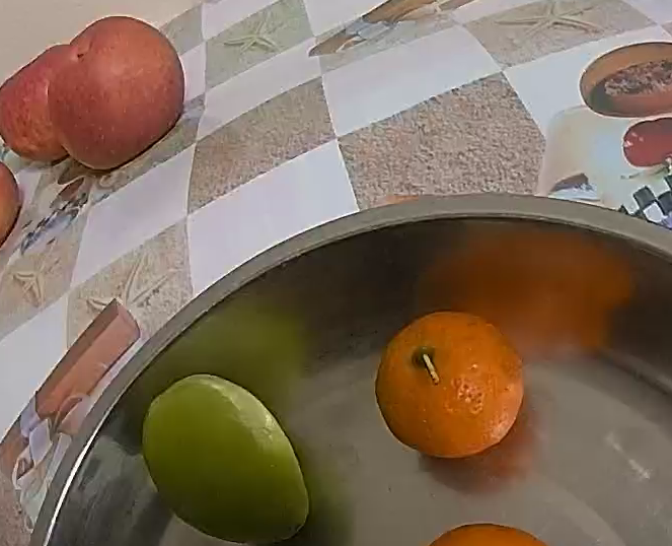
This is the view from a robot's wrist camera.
What's the as-the-crow-flies distance from pixel (525, 339) to pixel (307, 478)?
1) 0.172 m 2) 0.111 m 3) 0.071 m 4) 0.046 m
3) 0.071 m
I'd like the distance from the camera to pixel (594, 87).
1) 0.939 m 2) 0.199 m 3) 0.432 m
2) 0.199 m
Tell me which of pixel (307, 478) and pixel (106, 120) sits nearer to the lens.
1) pixel (307, 478) 2) pixel (106, 120)
1) pixel (307, 478)
camera distance: pixel (525, 339) less than pixel (138, 320)?
1) No 2) Yes
2) Yes
How far is it from pixel (597, 194) over to pixel (106, 120)?
1) 0.073 m 2) 0.230 m 3) 0.129 m
2) 0.230 m
